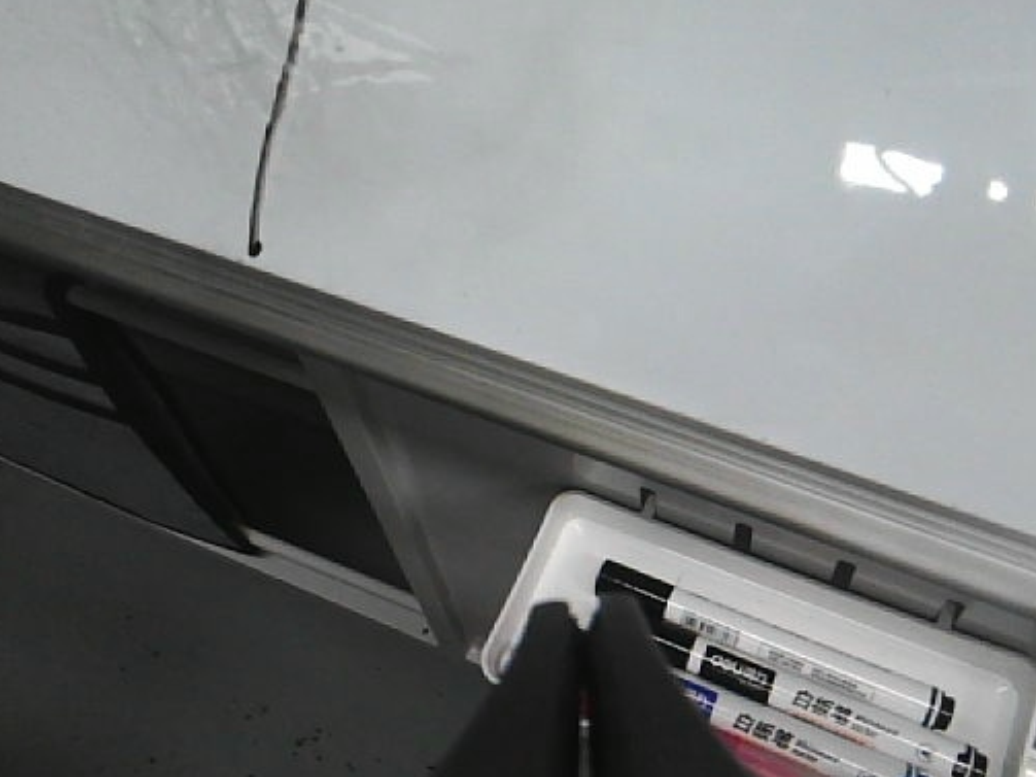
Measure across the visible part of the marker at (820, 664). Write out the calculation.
Real size ≈ 14.2 cm
Opposite edges: (599, 578), (952, 715)
Size in pixels = √((952 − 599)² + (715 − 578)²) = 379 px
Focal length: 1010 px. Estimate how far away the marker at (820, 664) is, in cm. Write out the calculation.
Distance = focal length × real size / size in pixels = 1010 × 14.2 / 379 = 37.8 cm
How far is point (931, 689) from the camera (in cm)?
37.9
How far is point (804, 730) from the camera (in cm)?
37.6
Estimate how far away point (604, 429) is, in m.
0.278
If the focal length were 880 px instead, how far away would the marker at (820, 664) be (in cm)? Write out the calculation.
Distance = focal length × real size / size in pixels = 880 × 14.2 / 379 = 33.0 cm
